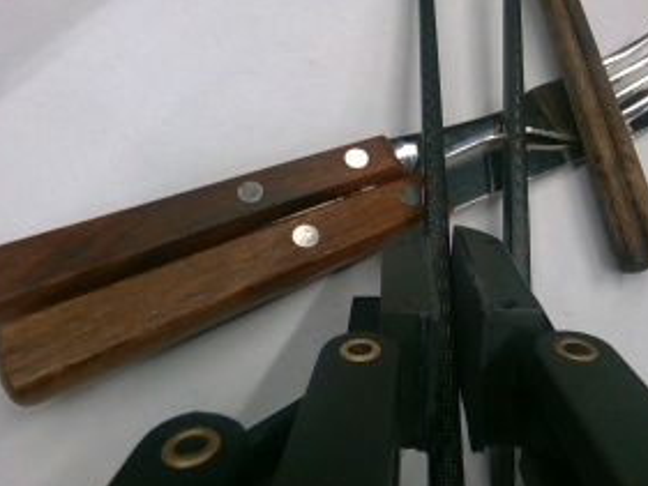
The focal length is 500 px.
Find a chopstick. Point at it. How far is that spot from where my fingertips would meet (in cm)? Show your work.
Where the fingertips would meet: at (434, 270), depth: about 11.4 cm
Chopstick: at (637, 238), depth: about 12.2 cm
Forward = object depth - fingertip depth = 12.2 - 11.4 = 0.8 cm
Right of the fingertips: about 5.1 cm
Down from the fingertips: about -0.7 cm
Straight-line distance = sqrt(forward^2 + right^2 + down^2) = sqrt(0.8^2 + 5.1^2 + (-0.7)^2) = 5.2 cm
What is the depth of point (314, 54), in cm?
15.3
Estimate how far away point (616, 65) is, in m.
0.17
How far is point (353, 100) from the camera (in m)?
0.15
